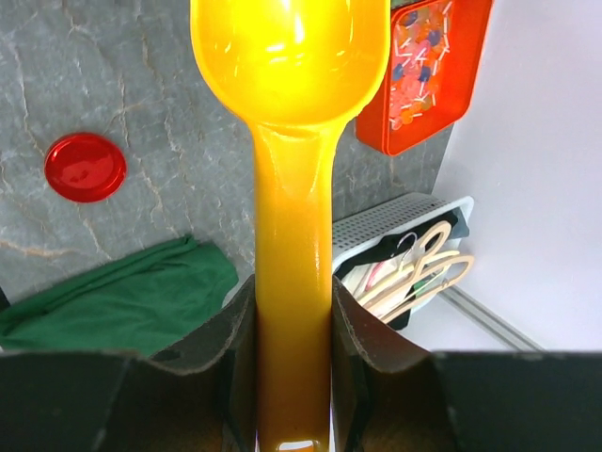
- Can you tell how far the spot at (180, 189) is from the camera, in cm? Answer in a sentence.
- Relative to the camera, the spot at (180, 189) sits at a depth of 40.4 centimetres.
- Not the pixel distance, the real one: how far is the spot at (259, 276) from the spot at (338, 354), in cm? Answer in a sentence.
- The spot at (259, 276) and the spot at (338, 354) sit about 3.1 centimetres from each other.
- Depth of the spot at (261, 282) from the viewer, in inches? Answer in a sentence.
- From the viewpoint of this photo, the spot at (261, 282) is 4.1 inches away.
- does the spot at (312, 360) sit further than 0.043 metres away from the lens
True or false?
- true
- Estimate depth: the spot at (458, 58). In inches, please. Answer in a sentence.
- The camera is separated from the spot at (458, 58) by 21.1 inches.
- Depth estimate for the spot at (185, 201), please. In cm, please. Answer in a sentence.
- The camera sees the spot at (185, 201) at a depth of 41.7 centimetres.
